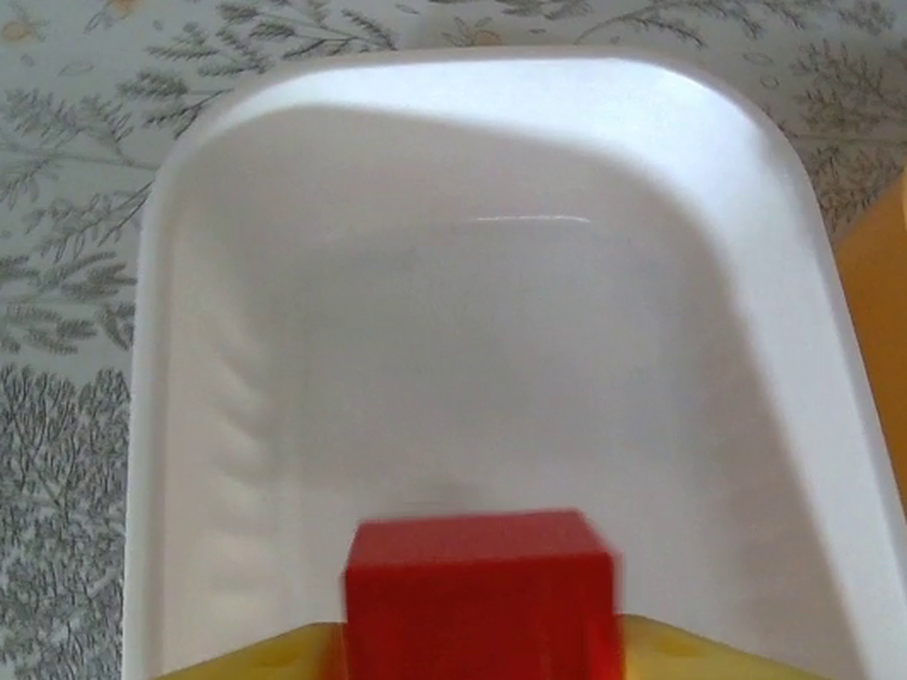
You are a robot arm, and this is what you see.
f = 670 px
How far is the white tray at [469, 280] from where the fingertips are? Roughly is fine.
Approx. 6 inches.
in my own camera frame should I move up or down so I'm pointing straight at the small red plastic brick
Up.
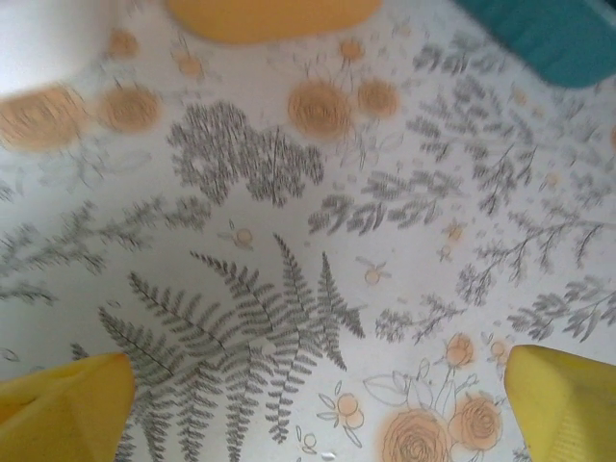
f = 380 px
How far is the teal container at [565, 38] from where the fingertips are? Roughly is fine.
Approx. 11 inches.
